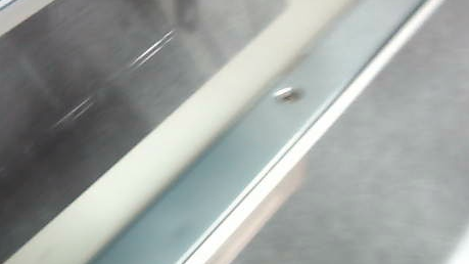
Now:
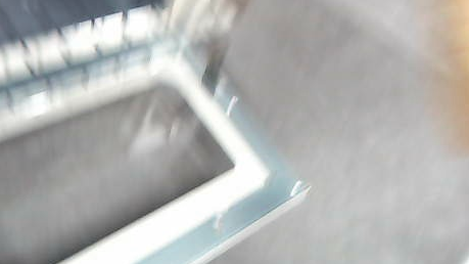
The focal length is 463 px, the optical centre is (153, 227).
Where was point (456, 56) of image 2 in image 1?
out of view
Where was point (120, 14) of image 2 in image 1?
out of view
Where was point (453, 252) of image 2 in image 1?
out of view
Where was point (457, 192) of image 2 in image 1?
out of view
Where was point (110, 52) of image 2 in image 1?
out of view
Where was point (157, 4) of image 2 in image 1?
out of view
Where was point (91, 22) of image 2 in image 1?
out of view
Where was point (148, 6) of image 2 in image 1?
out of view
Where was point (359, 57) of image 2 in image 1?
out of view
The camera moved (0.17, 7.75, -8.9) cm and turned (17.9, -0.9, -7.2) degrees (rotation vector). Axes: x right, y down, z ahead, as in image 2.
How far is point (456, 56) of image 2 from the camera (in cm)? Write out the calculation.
Match in image 1: out of view, so can't triangulate
Depth ≈ 60.1 cm
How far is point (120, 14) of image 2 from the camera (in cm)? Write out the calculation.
Match in image 1: out of view, so can't triangulate
Depth ≈ 31.1 cm
